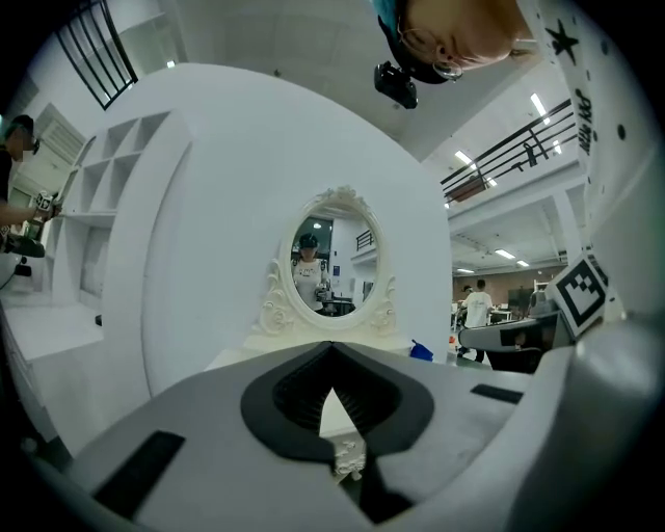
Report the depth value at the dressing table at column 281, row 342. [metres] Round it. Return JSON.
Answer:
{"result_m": 0.57}
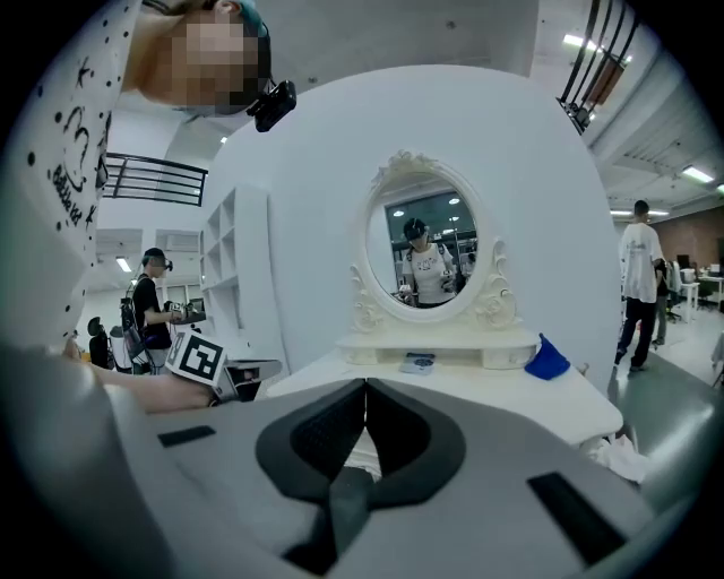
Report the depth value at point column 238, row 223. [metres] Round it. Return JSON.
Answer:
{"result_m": 0.91}
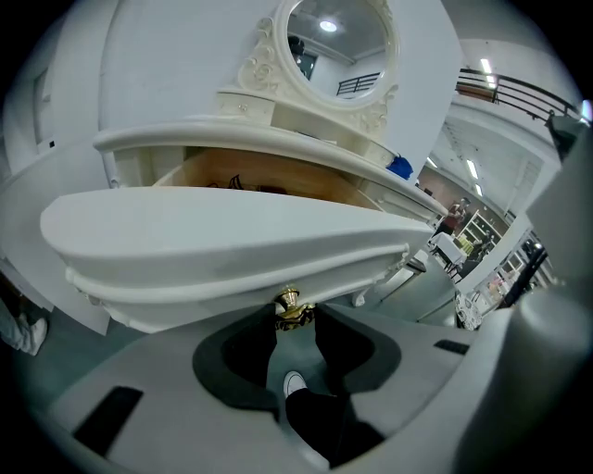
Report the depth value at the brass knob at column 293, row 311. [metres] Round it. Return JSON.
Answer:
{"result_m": 0.09}
